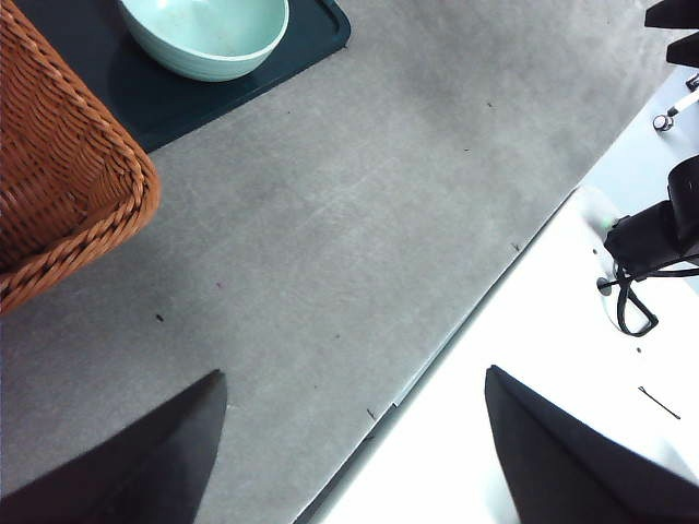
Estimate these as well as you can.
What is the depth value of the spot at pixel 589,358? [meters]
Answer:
0.462
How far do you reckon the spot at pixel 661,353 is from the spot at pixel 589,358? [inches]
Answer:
4.1
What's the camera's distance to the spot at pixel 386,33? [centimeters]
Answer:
49.4
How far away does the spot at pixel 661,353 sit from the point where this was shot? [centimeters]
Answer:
50.6
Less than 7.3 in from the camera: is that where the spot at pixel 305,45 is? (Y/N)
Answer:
N
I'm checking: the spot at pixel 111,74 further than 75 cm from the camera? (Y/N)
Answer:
N
